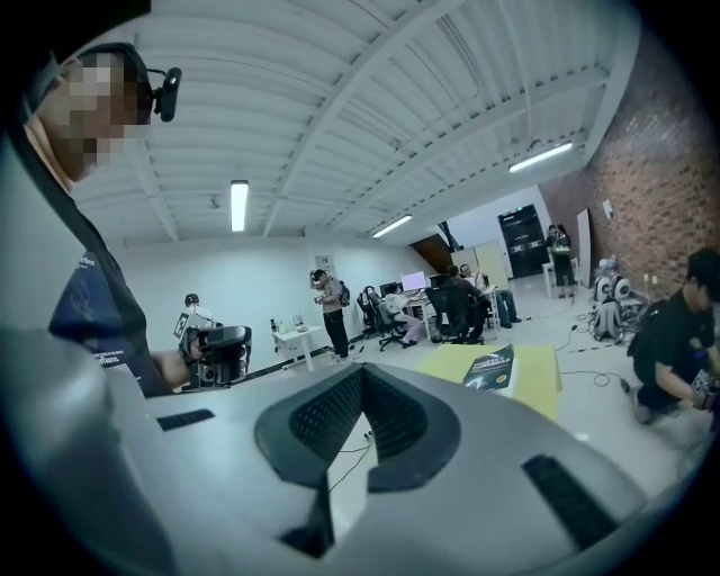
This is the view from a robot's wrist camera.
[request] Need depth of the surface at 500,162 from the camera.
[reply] 2.27 m
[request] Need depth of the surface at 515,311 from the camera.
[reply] 2.26 m
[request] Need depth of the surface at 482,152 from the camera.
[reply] 2.04 m
